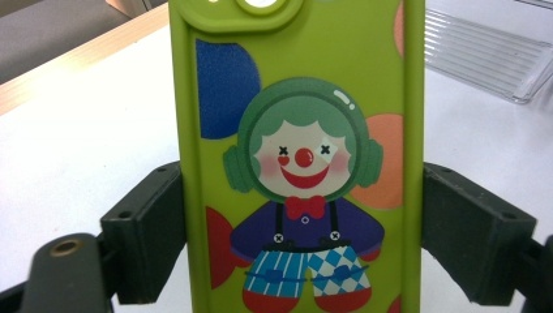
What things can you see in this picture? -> A green phone case with a clown on it, two black gripper fingers, a clear ridged tray and a white tabletop.
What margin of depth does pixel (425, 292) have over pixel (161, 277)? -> about 9.1 centimetres
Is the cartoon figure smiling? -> Yes, it has a big red smile.
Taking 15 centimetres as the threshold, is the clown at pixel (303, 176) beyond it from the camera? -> no
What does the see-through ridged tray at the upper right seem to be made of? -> Clear plastic
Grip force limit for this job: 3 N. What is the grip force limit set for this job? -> 3 N
